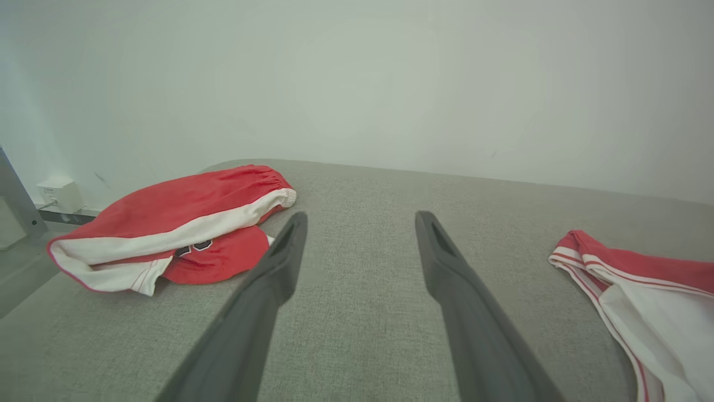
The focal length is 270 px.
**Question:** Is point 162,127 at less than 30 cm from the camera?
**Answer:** no

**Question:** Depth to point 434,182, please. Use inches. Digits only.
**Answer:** 16.8

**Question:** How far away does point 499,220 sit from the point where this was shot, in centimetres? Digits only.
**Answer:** 33.4

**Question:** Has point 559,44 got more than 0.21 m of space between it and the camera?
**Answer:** yes

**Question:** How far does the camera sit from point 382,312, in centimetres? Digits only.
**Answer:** 21.9

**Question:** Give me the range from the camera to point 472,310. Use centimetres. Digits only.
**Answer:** 6.9

